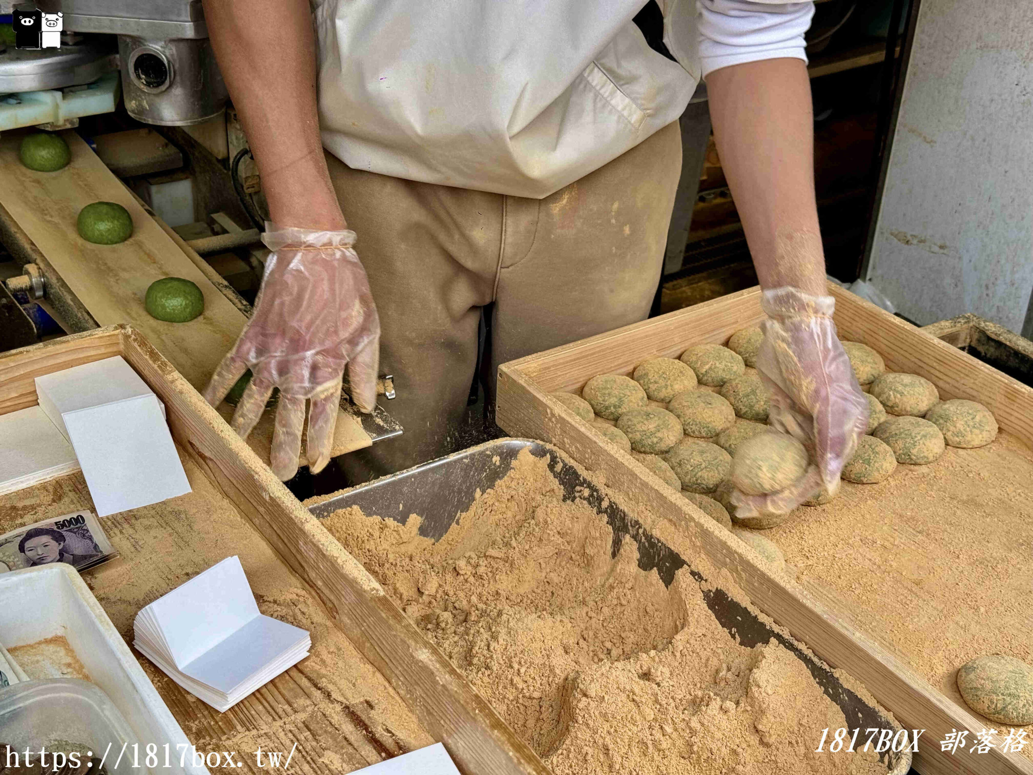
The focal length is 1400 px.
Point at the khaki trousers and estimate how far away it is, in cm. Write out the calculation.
Position in the image: (503, 271)
Edges: (342, 460), (680, 168)
Apparent span = √((680 − 342)² + (460 − 168)²) = 447 px
Real span ≈ 42.2 cm
Depth = focal length × real span / apparent span = 1400 × 42.2 / 447 = 132.2 cm
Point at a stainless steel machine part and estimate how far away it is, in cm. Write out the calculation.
Position in the image: (170, 80)
Edges: (119, 58), (225, 100)
Apparent span = √((225 − 119)² + (100 − 58)²) = 114 px
Real span ≈ 10.8 cm
Depth = focal length × real span / apparent span = 1400 × 10.8 / 114 = 132.6 cm
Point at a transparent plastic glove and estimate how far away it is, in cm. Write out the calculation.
Position in the image: (304, 343)
Edges: (281, 478), (325, 231)
Apparent span = √((325 − 281)² + (478 − 231)²) = 251 px
Real span ≈ 19.5 cm
Depth = focal length × real span / apparent span = 1400 × 19.5 / 251 = 108.8 cm
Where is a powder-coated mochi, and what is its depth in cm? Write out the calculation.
Position in the image: (768, 463)
Edges: (731, 476), (806, 449)
Apparent span = √((806 − 731)² + (476 − 449)²) = 80 px
Real span ≈ 6.2 cm
Depth = focal length × real span / apparent span = 1400 × 6.2 / 80 = 108.5 cm
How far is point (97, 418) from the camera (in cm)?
102.7
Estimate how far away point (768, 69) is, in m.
1.135
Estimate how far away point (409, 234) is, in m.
1.274
